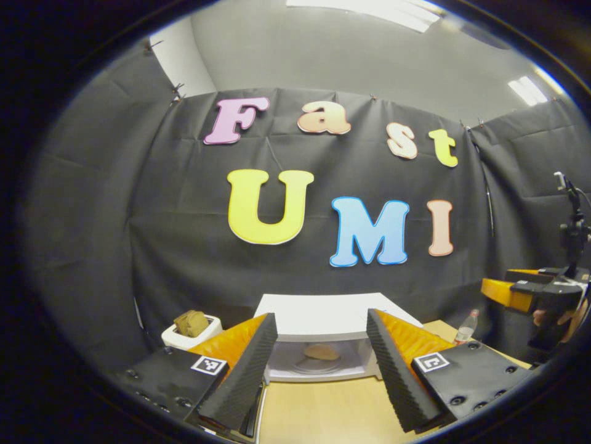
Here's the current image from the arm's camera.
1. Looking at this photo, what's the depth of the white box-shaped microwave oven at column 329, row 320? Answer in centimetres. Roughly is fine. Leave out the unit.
44
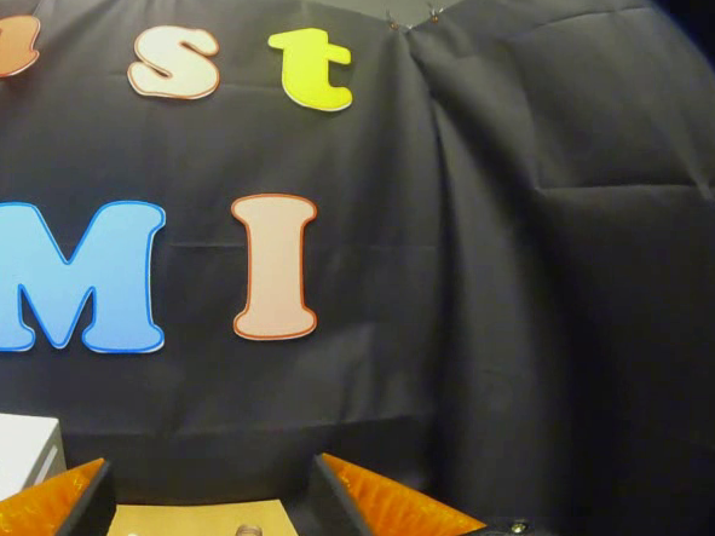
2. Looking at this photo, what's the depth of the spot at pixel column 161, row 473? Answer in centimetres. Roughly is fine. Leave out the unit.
56
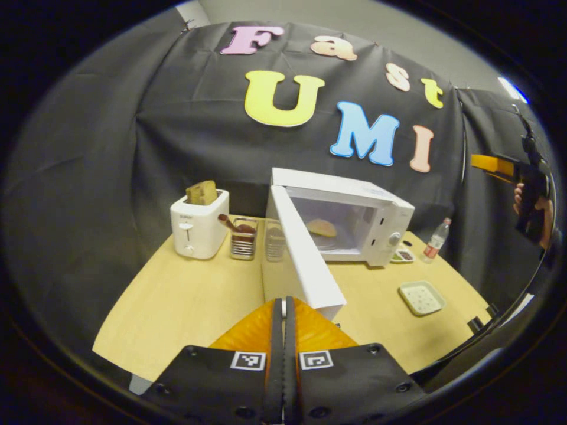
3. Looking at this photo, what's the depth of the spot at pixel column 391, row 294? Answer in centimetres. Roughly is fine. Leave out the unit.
46
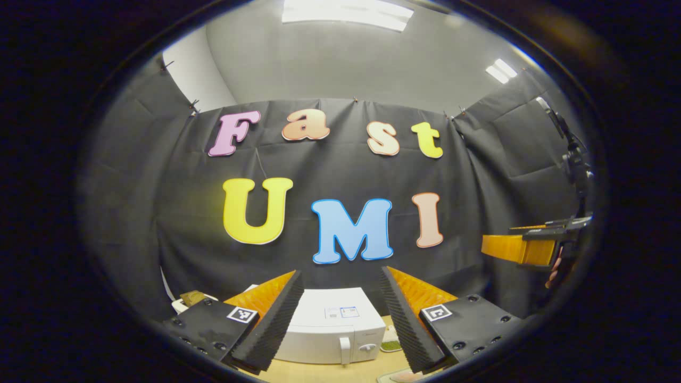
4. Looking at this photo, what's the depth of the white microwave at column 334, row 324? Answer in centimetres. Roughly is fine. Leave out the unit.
32
